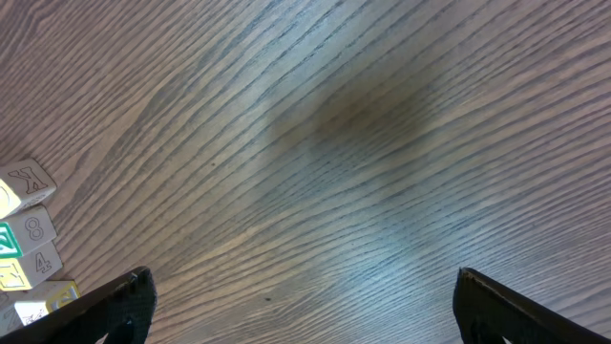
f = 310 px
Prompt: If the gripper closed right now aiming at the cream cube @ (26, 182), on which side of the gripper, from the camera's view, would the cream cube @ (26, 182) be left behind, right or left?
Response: Left.

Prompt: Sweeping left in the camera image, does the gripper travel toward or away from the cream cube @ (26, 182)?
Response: Toward.

